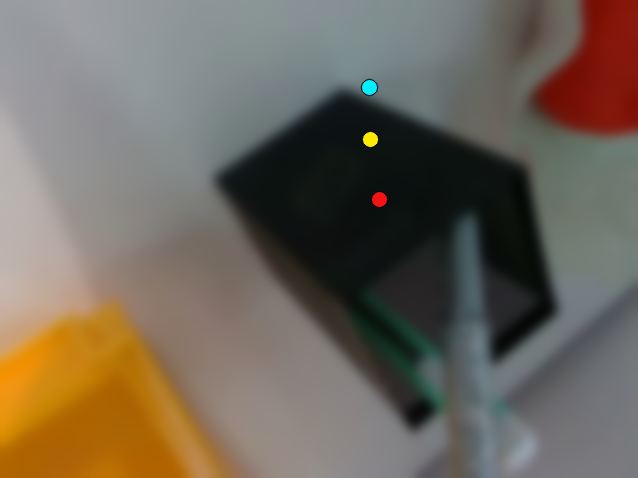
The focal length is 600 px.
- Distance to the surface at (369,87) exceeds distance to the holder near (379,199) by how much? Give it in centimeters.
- Around 7.7 cm
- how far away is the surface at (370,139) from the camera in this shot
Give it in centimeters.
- Around 22.5 cm
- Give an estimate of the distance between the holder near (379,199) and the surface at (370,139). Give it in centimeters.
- Around 3.8 cm
